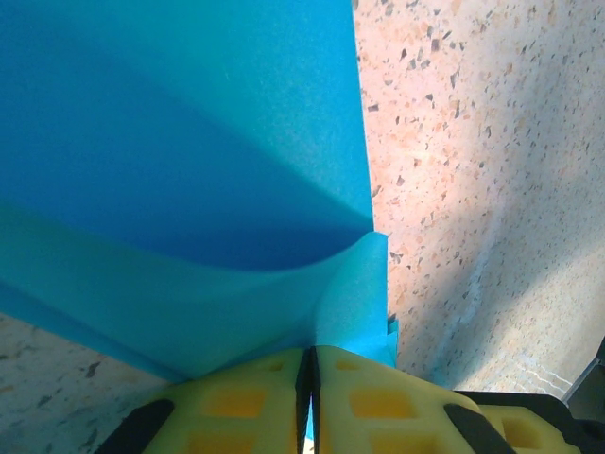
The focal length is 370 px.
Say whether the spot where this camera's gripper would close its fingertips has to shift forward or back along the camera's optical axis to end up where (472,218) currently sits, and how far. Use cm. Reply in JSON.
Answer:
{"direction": "forward", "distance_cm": 3.5}

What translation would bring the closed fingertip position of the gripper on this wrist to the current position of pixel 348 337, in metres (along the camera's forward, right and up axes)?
(0.006, 0.011, 0.004)

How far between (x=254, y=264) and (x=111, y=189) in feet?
0.10

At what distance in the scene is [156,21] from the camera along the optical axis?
49mm

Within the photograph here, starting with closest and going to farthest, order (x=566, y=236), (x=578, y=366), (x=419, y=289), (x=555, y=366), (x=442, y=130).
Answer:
(x=442, y=130), (x=419, y=289), (x=566, y=236), (x=555, y=366), (x=578, y=366)

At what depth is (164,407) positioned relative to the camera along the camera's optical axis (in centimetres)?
6.1

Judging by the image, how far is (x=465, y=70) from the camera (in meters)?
0.10

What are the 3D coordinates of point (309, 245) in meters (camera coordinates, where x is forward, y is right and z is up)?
(0.079, 0.002, -0.004)

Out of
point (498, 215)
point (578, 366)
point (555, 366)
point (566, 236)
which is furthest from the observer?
point (578, 366)

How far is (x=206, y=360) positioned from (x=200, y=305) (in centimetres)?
1.3

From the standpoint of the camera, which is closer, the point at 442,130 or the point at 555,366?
the point at 442,130

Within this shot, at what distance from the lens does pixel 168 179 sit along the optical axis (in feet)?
0.18

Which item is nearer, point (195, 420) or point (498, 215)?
point (195, 420)

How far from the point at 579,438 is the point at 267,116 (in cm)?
13.4

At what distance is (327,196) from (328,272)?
0.74 inches

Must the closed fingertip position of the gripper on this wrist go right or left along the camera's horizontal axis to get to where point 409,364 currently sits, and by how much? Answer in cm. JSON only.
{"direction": "right", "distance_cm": 3.8}

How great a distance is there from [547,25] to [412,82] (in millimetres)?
70

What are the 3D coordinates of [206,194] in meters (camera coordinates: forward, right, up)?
(0.061, -0.016, 0.005)

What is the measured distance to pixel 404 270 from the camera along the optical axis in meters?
0.11

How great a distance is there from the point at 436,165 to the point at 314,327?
5.6cm

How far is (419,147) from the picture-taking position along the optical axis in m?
0.10

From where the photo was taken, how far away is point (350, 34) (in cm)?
6.9

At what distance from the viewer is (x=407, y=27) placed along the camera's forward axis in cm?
7.9

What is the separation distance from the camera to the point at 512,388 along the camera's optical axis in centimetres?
25.4

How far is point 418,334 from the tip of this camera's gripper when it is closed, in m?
0.06

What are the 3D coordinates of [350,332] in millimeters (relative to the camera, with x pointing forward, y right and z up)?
(99, 13, -29)

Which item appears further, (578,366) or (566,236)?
(578,366)
